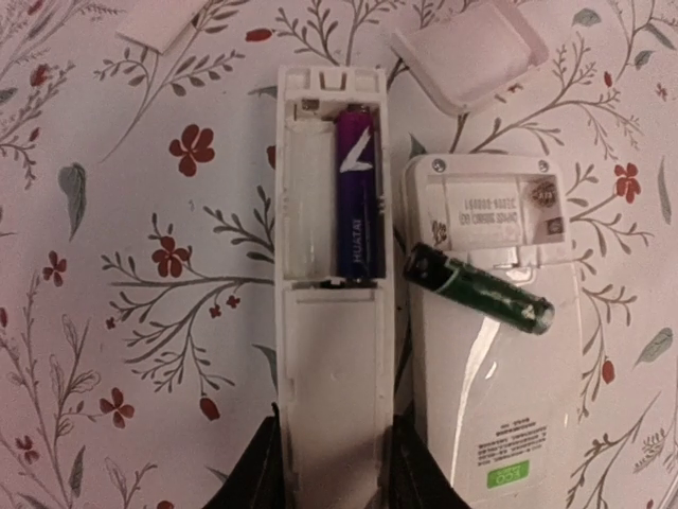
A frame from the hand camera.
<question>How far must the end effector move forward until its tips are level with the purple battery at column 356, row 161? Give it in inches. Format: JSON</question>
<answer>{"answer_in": 1.0}</answer>
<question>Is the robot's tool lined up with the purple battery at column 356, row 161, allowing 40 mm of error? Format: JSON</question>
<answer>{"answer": false}</answer>
